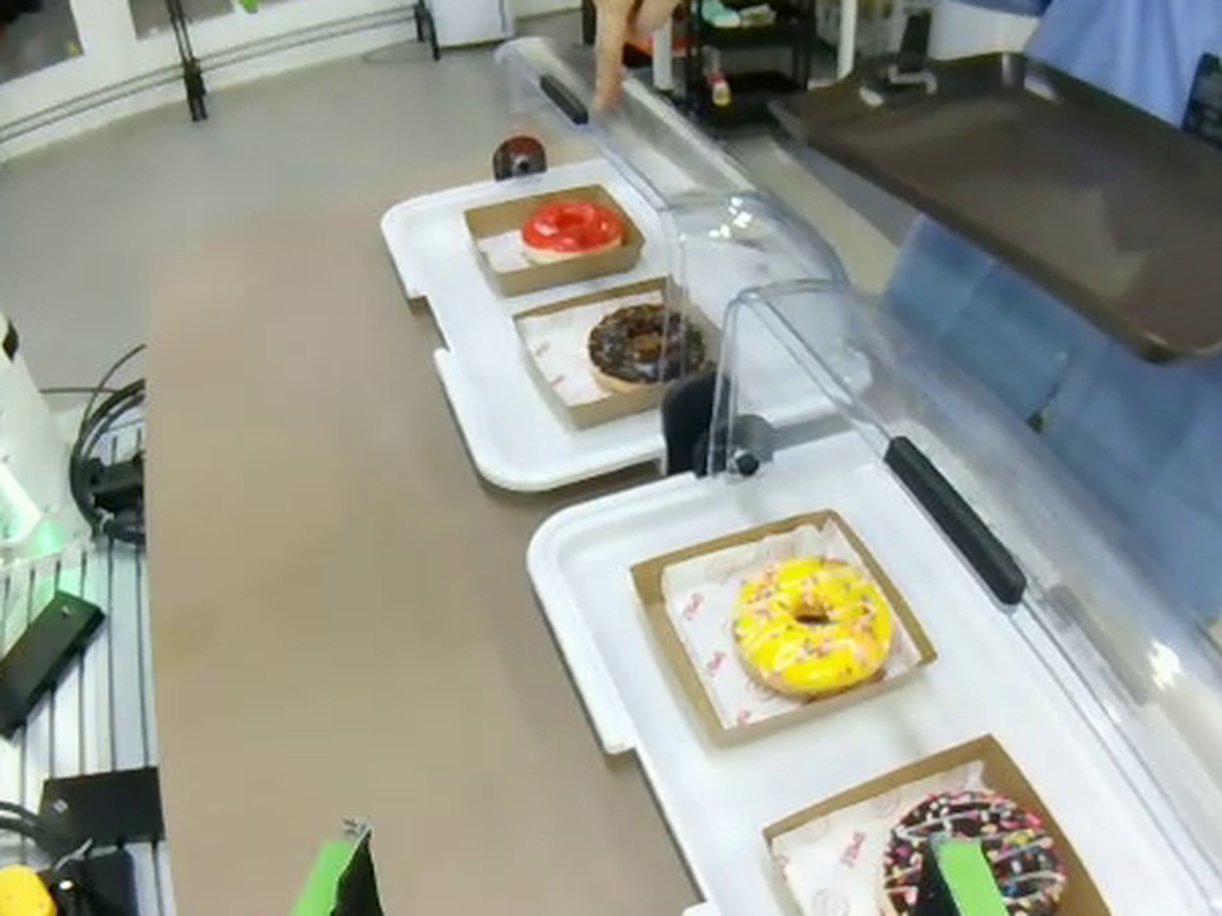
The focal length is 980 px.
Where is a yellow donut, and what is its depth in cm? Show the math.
Location: (808, 621)
Endpoints: (735, 628), (890, 628)
Size in pixels = 890 - 735 = 155 px
Physical size ≈ 9.0 cm
Depth = focal length · physical size / size in pixels = 980 · 9.0 / 155 = 56.9 cm
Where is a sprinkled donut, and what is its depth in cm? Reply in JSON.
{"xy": [1022, 857], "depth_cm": 43.8}
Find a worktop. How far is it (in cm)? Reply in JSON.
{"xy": [350, 529], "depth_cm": 67.1}
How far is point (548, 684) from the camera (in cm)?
57.5
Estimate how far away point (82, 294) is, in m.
2.604
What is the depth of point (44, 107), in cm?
345.1
